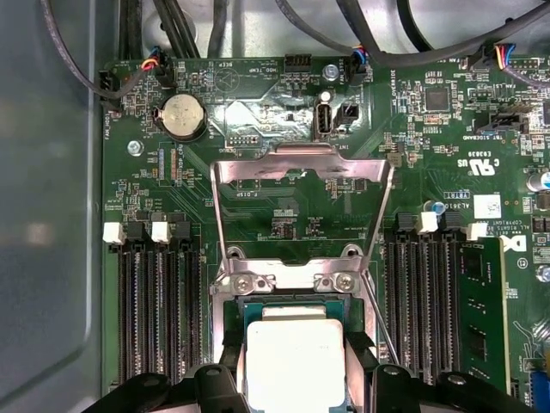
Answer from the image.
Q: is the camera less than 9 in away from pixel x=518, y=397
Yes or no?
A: Yes.
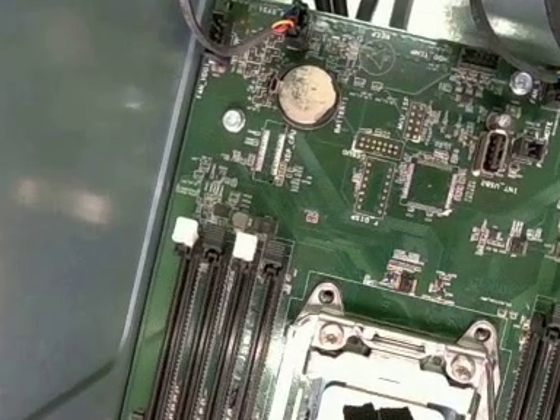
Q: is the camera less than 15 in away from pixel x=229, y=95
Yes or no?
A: Yes.
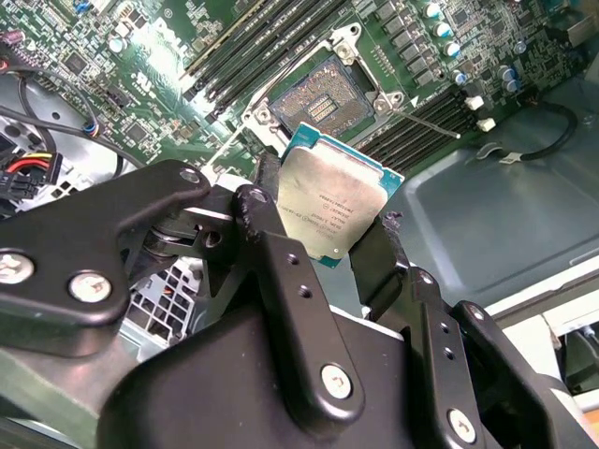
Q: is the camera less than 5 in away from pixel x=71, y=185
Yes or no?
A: No.
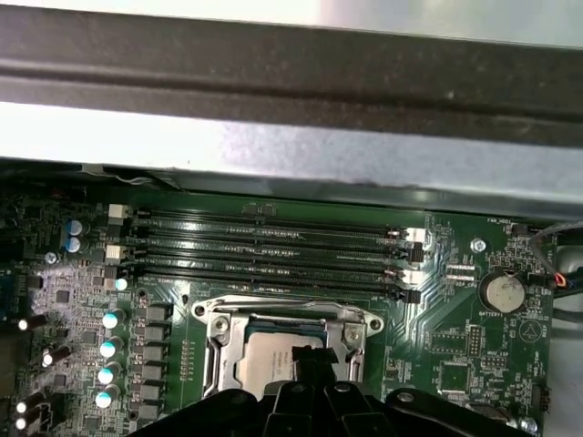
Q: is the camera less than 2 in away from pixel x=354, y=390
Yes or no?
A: No.
